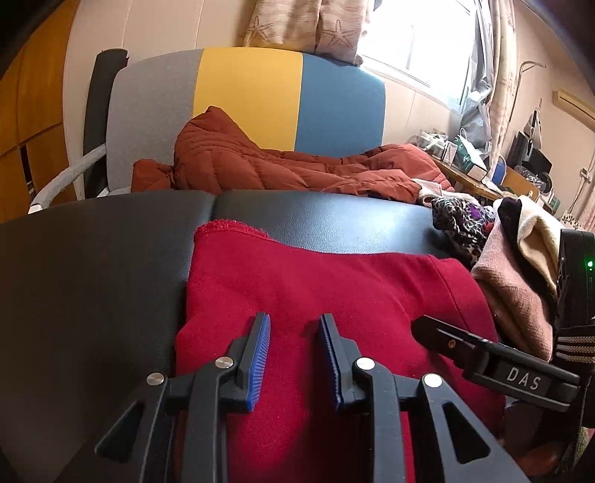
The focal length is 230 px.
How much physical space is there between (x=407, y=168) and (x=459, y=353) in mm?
658

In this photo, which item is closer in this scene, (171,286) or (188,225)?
(171,286)

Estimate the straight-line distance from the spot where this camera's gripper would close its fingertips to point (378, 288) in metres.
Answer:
0.071

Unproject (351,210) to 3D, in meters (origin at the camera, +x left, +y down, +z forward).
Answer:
(-0.089, -0.074, 0.337)

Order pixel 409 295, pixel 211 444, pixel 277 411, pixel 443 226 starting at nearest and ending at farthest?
pixel 211 444 → pixel 277 411 → pixel 409 295 → pixel 443 226

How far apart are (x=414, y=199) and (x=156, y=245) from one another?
1.577ft

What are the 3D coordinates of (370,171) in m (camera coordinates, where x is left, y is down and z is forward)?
(-0.175, -0.197, 0.473)

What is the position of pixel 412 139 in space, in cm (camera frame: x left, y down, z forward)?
(-72.4, -72.4, 111.6)

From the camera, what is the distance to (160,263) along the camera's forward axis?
7.89 inches

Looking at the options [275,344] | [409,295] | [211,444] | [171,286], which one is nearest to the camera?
[211,444]

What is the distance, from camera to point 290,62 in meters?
0.606

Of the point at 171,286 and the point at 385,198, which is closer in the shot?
the point at 171,286

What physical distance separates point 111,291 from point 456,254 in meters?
0.454

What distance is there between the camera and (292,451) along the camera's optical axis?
0.075 meters

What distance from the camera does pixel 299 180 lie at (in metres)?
0.475

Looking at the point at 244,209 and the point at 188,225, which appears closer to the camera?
the point at 188,225

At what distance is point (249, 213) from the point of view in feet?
0.946

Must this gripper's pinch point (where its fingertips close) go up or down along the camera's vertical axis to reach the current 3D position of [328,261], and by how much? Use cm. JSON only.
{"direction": "up", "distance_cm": 3.2}

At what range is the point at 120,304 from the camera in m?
0.156

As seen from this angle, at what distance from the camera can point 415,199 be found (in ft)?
1.432

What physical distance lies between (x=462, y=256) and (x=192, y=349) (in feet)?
1.196

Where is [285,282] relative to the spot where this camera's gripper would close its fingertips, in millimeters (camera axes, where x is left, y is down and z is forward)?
(5, -19, 22)

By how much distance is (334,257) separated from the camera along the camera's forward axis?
182mm

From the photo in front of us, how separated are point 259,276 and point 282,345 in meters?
0.050

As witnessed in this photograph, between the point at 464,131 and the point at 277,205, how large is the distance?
4.890 ft

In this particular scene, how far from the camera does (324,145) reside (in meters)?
0.781

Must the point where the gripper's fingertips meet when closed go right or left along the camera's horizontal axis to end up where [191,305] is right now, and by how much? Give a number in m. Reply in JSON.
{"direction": "left", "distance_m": 0.060}
